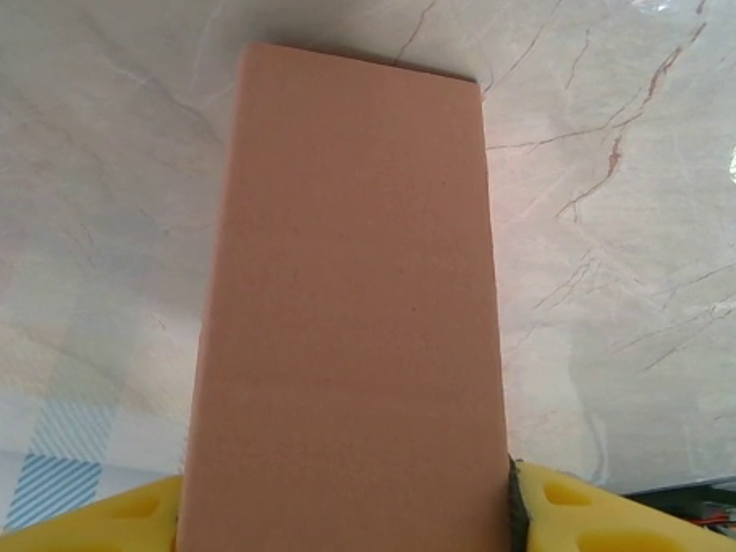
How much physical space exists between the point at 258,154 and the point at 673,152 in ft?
0.264

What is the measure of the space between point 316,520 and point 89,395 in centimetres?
33.7

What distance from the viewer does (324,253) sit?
0.087 metres

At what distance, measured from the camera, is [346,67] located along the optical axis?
0.101m

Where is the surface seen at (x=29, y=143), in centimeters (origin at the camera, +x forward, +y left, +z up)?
(13.6, 7.5, 3.0)

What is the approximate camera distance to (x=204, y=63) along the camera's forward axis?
11.0 cm

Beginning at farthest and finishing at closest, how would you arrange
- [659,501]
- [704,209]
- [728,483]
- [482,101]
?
[659,501]
[728,483]
[704,209]
[482,101]

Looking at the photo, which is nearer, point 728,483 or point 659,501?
point 728,483

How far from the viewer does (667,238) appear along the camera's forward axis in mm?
152

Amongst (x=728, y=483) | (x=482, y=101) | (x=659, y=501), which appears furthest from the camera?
(x=659, y=501)

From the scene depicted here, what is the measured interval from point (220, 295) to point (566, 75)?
6.8cm

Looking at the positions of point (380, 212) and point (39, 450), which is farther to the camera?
point (39, 450)

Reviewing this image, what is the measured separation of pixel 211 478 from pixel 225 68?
0.234 ft

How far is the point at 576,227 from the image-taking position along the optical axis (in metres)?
0.150

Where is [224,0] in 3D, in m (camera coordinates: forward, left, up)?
(0.097, 0.023, 0.043)

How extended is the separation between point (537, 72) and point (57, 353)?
26.5cm

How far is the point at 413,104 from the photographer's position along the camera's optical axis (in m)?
0.101

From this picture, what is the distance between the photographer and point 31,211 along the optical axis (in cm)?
16.6

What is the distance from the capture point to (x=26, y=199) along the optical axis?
0.523 feet

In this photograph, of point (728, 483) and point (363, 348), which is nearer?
point (363, 348)

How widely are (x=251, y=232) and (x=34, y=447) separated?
2.100 ft

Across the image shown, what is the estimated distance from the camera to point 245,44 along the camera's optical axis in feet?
0.344

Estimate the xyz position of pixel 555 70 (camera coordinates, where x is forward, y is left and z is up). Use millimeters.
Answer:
(106, -31, 34)
